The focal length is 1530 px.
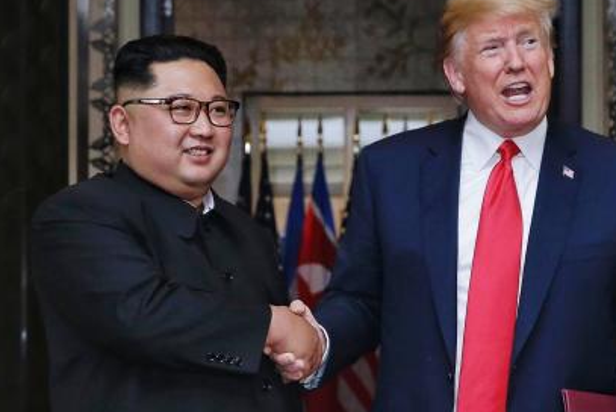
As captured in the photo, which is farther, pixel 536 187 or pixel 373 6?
pixel 373 6

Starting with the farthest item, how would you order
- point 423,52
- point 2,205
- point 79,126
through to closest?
point 423,52
point 79,126
point 2,205

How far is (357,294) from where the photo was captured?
247 centimetres

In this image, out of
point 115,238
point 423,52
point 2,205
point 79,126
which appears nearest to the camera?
point 115,238

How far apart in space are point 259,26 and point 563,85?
4.23 meters

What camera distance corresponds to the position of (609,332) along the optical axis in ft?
7.64

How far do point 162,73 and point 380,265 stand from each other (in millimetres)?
498

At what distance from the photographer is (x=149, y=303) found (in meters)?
2.06

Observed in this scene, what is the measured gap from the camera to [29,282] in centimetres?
456

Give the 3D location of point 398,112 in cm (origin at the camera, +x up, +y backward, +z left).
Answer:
(56, -935, -55)

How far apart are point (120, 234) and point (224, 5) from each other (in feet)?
24.2

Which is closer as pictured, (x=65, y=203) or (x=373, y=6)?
(x=65, y=203)

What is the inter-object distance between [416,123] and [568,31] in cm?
403

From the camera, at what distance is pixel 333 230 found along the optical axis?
6.62 metres

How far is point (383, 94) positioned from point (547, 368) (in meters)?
7.07

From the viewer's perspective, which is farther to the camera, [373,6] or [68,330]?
[373,6]

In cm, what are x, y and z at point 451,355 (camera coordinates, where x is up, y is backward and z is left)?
(-22, -228, -22)

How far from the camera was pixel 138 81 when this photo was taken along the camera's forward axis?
87.7 inches

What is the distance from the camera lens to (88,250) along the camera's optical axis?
2130 mm

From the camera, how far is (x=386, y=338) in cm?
235

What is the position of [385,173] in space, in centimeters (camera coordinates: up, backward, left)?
(5, -244, -12)

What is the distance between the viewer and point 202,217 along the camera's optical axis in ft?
7.44

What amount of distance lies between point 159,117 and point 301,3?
732cm
